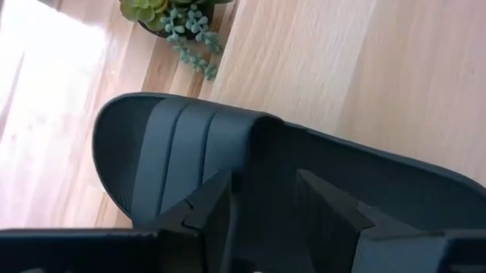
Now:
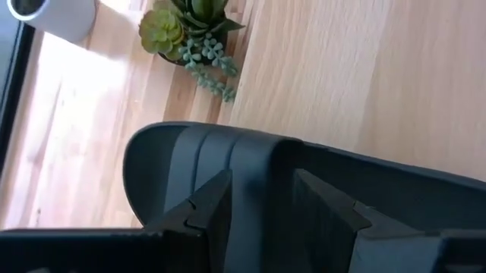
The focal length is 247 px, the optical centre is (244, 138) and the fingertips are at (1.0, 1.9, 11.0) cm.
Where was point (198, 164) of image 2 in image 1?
[174, 137]
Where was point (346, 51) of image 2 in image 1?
[334, 33]
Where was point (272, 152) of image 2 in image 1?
[252, 129]
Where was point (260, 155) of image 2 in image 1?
[240, 131]
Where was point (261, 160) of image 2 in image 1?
[240, 137]
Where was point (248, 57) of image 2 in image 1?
[233, 31]
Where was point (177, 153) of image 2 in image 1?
[151, 125]
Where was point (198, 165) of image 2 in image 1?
[174, 139]
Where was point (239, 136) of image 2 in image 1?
[217, 110]
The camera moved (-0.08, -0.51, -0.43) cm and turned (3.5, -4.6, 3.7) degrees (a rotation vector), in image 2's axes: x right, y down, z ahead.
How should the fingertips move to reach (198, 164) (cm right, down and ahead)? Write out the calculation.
Same point in image 1: (174, 137)
Lens distortion: small
With the camera's turn undone = (174, 137) rotated by (-3.5, 4.6, -3.7) degrees = (195, 156)
Parallax in y = 156 - 164 = -8 px, too small to triangulate
Depth by eye: about 13.6 cm
Right of the camera = (x - centre x) * depth / focal length = (198 - 244) * 13.6 / 247 = -2.5 cm
Down from the camera = (y - centre y) * depth / focal length = (164 - 138) * 13.6 / 247 = 1.4 cm
Offset = (right, down, depth) - fingertips = (-2.5, 1.4, 13.6) - (1.0, 1.9, 11.0) = (-3.5, -0.5, 2.6) cm
Between the fingers? no
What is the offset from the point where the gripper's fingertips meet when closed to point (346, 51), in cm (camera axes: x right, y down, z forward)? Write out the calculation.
Same point in image 1: (334, 33)
Lens distortion: small
With the camera's turn undone = (334, 33) rotated by (-3.5, 4.6, -3.7) degrees = (348, 41)
Parallax in y = 41 - 51 = -10 px
Pixels from centre = 41 - 138 = -97 px
Depth = (focal length * move down - pixels from centre * move ahead) / parallax = (247 * (-0.51) - (-97) * (-0.43)) / (-10) = (-125.97 - 41.71) / (-10) = -167.68 / (-10) = 16.8 cm
Right of the camera = (x - centre x) * depth / focal length = (346 - 244) * 16.8 / 247 = 6.9 cm
Down from the camera = (y - centre y) * depth / focal length = (51 - 138) * 16.8 / 247 = -5.9 cm
Offset = (right, down, depth) - fingertips = (6.9, -5.9, 16.8) - (1.0, 1.9, 11.0) = (5.9, -7.8, 5.8) cm
Between the fingers? no
